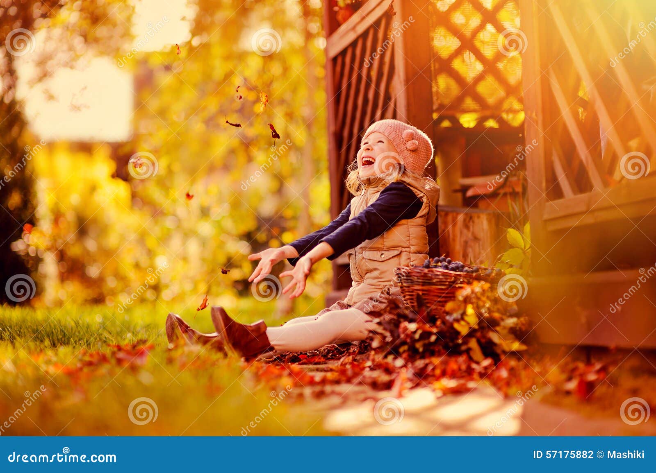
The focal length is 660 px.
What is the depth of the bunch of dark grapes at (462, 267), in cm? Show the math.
Endpoints: (425, 261), (497, 270)
True size ≈ 34.6 cm
Size in pixels = √((497 − 425)² + (270 − 261)²) = 73 px
Depth = focal length × true size ÷ size in pixels = 660 × 34.6 ÷ 73 = 312.8 cm
